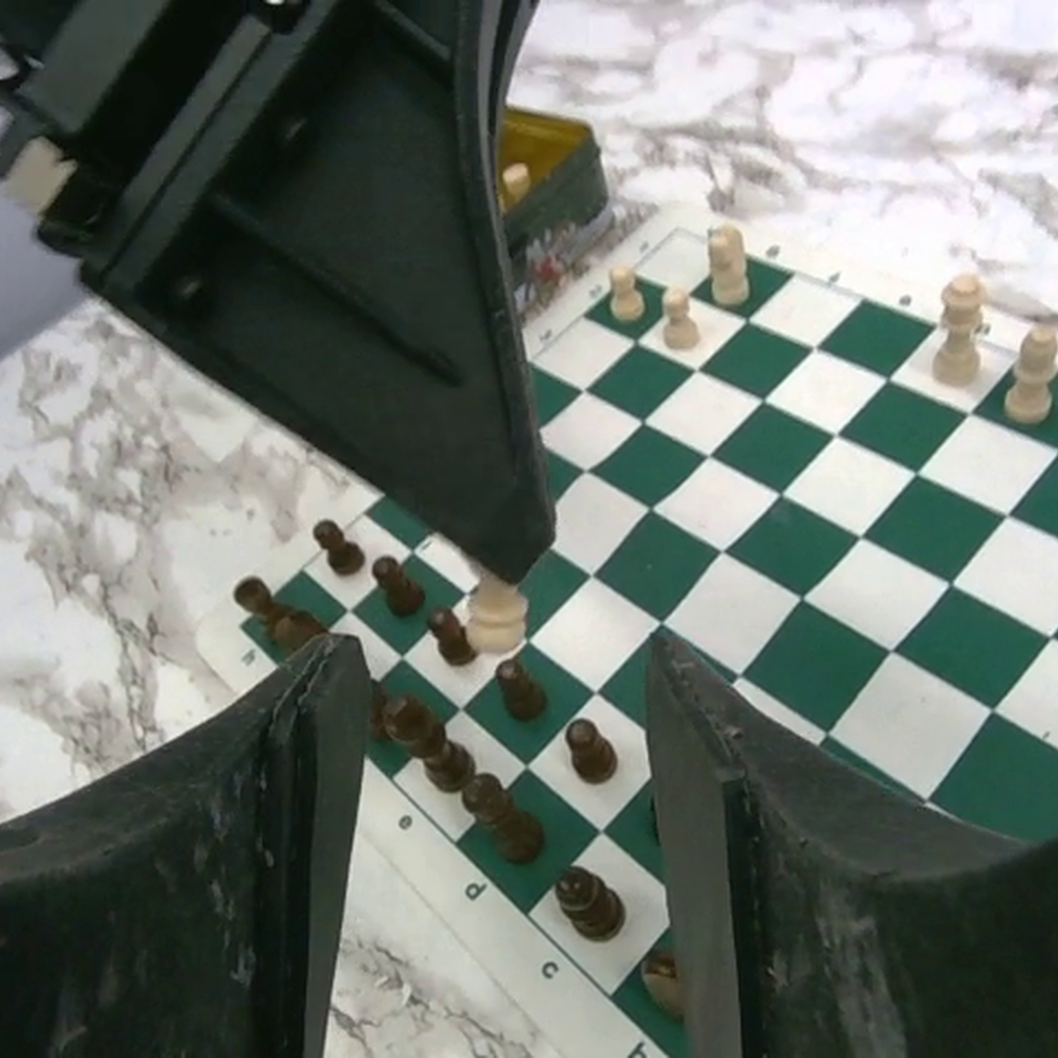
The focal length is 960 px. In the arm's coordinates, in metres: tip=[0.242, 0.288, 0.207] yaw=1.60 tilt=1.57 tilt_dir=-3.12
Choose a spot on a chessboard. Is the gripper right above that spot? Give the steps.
Chessboard: at (1001, 600)
Spot straight below the gripper: (672, 986)
Offset right in the picture ~ 0.128 m
Offset up in the picture ~ 0.115 m
Picture right, in the arm's axes = (cos(yaw), sin(yaw)) = (cos(1.60), sin(1.60)) = (-0.029, 1.000)
Picture up, in the arm's axes = (-sin(yaw), cos(yaw)) = (-1.000, -0.029)
Move = offset right * picture right + offset up * picture up = 0.128 * (-0.029, 1.000) + 0.115 * (-1.000, -0.029) = (-0.119, 0.125) m
New position = tip + move = (0.242, 0.288) + (-0.119, 0.125) = (0.123, 0.413) m
Distance to move = sqrt((-0.119)**2 + 0.125**2) = 0.173 m
Lined up (within 0.02 m)? 0.173 >= 0.02, so no
